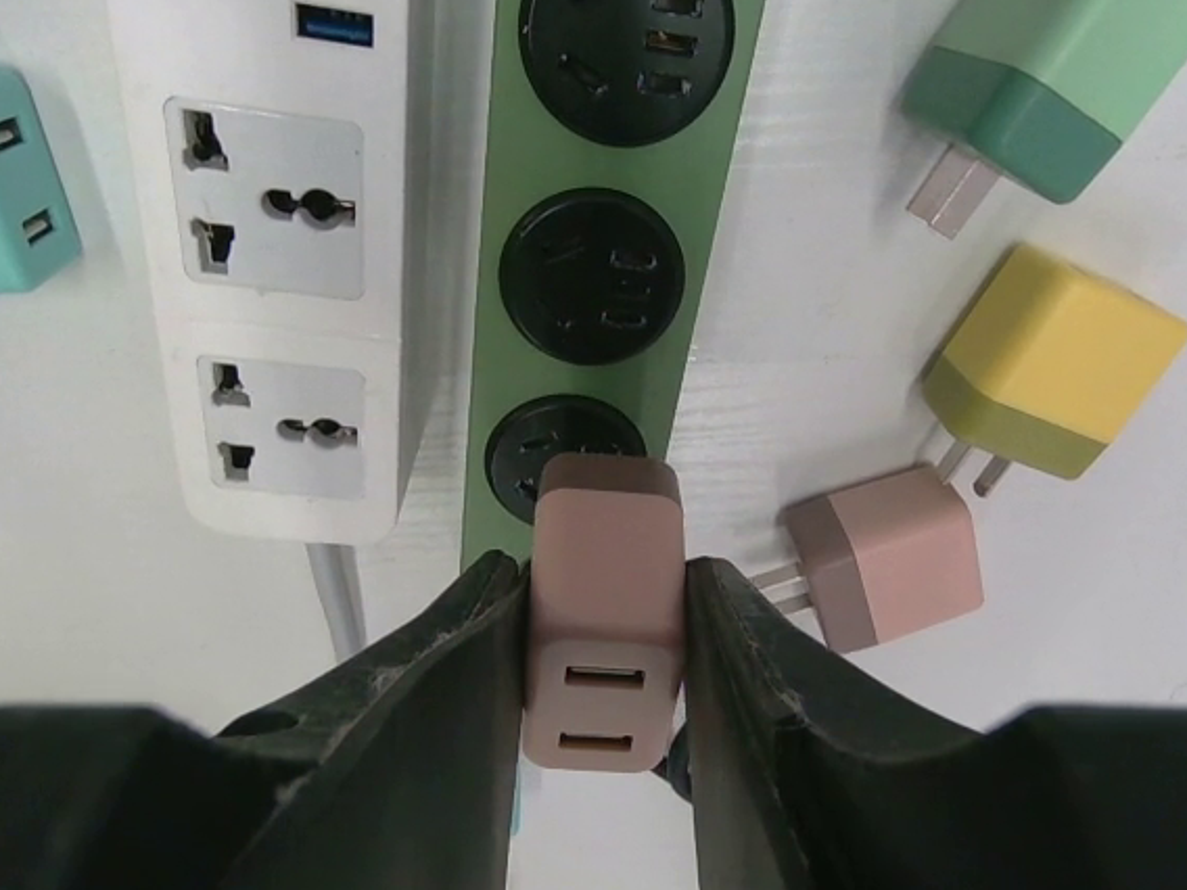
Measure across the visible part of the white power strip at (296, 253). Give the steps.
True size ≈ 4.8 cm
Opposite edges: (148, 258), (403, 250)
Size in the image = √((403 - 148)² + (258 - 250)²) = 255 px
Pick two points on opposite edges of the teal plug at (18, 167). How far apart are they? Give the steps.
True size ≈ 4.3 cm
Opposite edges: (18, 74), (18, 291)
Size in the image = 291 - 74 = 217 px
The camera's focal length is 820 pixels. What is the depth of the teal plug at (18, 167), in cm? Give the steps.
Depth = focal length × true size / size in the image = 820 × 4.3 / 217 = 16.2 cm
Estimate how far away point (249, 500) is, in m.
0.187
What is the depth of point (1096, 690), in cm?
29.0
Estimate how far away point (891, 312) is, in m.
0.202
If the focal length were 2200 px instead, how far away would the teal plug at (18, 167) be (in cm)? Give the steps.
Depth = focal length × true size / size in the image = 2200 × 4.3 / 217 = 43.6 cm
